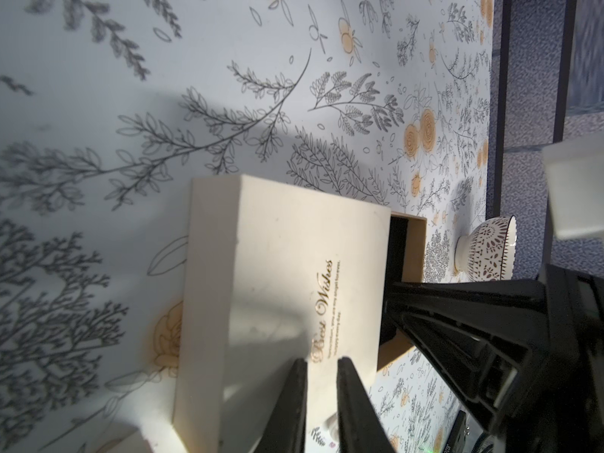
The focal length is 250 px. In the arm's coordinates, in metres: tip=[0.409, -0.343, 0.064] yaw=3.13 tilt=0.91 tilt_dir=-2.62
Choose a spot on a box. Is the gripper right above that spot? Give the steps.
Box: pixel (288, 250)
Spot straight below the gripper: (311, 365)
Gap right in the image ≈ -0.012 m
Gap up in the image ≈ 0.043 m
Image right, in the arm's axes = (cos(yaw), sin(yaw)) = (cos(3.13), sin(3.13)) = (-1.000, 0.012)
Image up, in the arm's axes = (-sin(yaw), cos(yaw)) = (-0.012, -1.000)
Move = gap right × image right + gap up × image up = -0.012 × (-1.000, 0.012) + 0.043 × (-0.012, -1.000) = (0.011, -0.043) m
Target = tip + move = (0.409, -0.343) + (0.011, -0.043) = (0.420, -0.386) m
Length of the move = √(0.011² + (-0.043)²) = 0.044 m
Lined up (within 0.02 m)? 0.044 ≥ 0.02, so no
